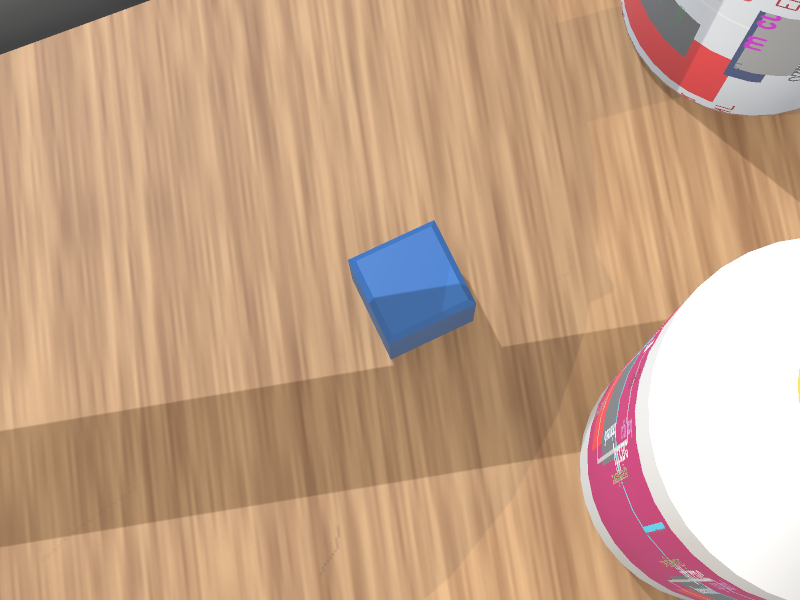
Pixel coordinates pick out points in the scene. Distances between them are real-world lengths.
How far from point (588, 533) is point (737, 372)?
11.4 centimetres

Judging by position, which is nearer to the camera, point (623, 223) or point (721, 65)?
point (721, 65)

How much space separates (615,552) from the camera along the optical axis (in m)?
0.300

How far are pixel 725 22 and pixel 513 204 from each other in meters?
0.071

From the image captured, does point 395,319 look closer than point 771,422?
No

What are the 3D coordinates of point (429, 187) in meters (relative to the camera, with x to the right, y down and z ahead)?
(0.008, -0.029, 0.326)

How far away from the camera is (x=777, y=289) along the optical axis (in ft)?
0.681

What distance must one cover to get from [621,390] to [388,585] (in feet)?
0.275

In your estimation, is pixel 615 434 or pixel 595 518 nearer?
pixel 615 434

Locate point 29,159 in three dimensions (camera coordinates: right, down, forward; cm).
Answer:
(-9.6, -3.6, 32.9)

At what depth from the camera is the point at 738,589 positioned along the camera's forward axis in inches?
8.84

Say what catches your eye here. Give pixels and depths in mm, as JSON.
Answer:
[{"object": "cube", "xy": [412, 289], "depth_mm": 297}]

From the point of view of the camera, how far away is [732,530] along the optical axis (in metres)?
0.206

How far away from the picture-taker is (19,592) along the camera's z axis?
1.001 ft

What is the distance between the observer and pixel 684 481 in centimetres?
21.0

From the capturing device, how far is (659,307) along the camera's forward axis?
31.8 centimetres

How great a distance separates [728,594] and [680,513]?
38mm

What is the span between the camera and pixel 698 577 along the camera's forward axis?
0.787ft
